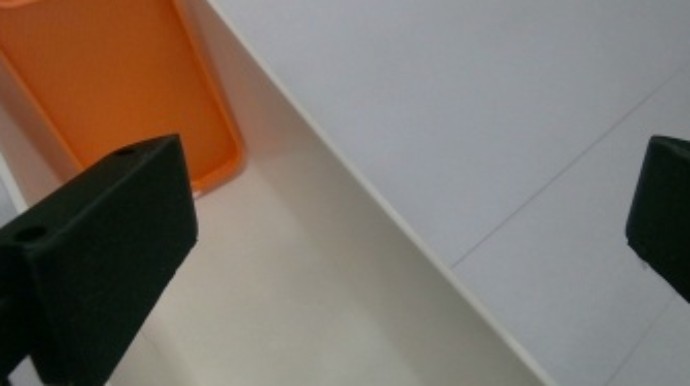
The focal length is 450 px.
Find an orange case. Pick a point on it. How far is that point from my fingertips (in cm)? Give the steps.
Where the fingertips would meet: at (402, 170), depth ≈ 10.8 cm
Orange case: at (81, 27), depth ≈ 19.3 cm
Ahead = object depth − fingertip depth = 19.3 − 10.8 = 8.5 cm
Right of the fingertips ≈ -13.5 cm
Down from the fingertips ≈ -6.6 cm
Total distance = √(ahead² + right² + down²) = √(8.5² + (-13.5)² + (-6.6)²) = 17.3 cm
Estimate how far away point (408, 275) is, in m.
0.163
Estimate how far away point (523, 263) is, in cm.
25.0
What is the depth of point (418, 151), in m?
0.283
